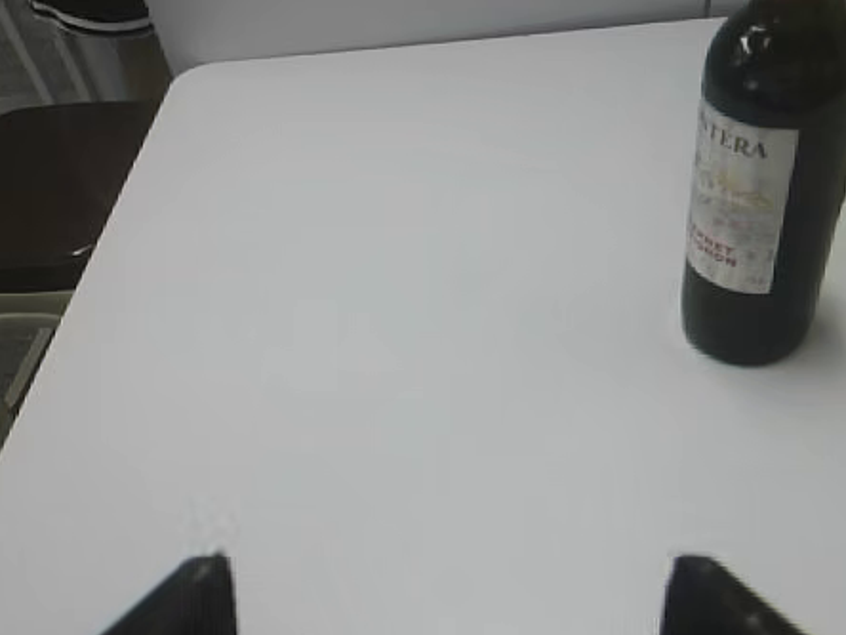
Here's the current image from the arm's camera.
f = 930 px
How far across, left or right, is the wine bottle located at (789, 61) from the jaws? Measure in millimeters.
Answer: Right 130 mm
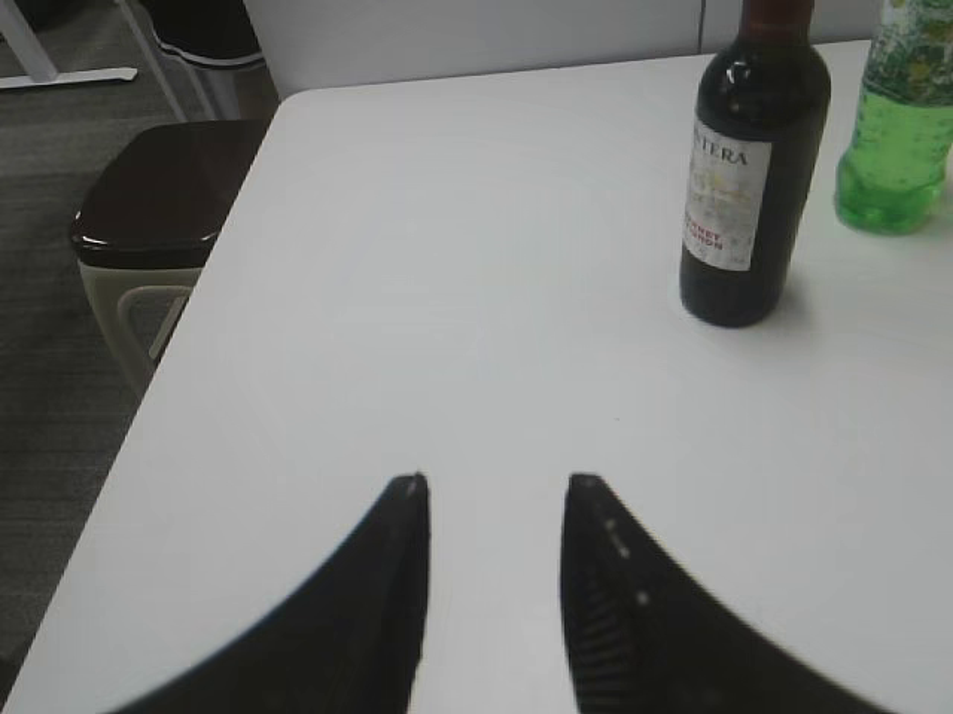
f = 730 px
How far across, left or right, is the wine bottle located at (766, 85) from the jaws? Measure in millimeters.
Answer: Right 131 mm
